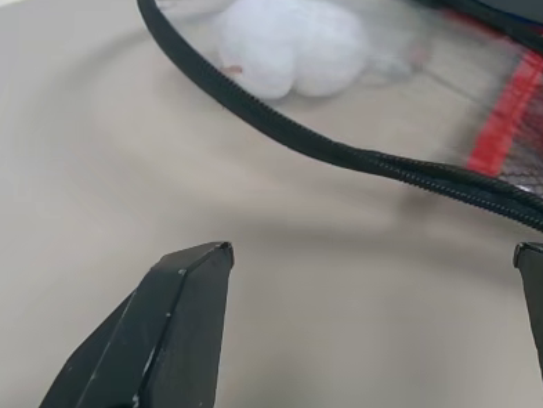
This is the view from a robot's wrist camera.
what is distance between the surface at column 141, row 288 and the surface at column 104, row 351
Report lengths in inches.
0.4 inches
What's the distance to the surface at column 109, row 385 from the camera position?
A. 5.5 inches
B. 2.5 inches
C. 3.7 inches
B
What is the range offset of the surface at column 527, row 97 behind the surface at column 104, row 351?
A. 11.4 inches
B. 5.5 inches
B
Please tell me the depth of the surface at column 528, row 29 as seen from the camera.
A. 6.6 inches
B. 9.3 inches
B
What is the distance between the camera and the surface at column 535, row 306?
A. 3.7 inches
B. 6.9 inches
A
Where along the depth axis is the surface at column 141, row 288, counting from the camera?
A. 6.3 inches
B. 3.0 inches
B
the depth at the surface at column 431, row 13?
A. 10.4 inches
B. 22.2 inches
A
